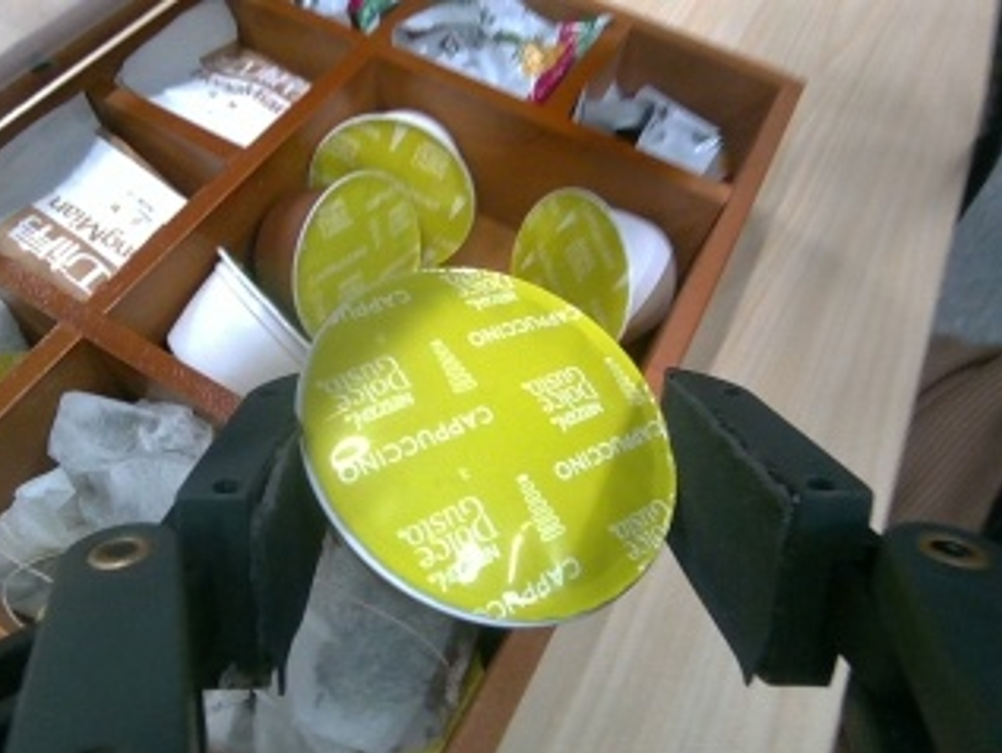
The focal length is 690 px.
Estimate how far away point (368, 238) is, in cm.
19.8
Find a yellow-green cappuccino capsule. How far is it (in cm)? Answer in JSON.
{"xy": [485, 444], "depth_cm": 8.7}
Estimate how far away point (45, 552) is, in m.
0.153
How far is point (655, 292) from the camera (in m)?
0.196
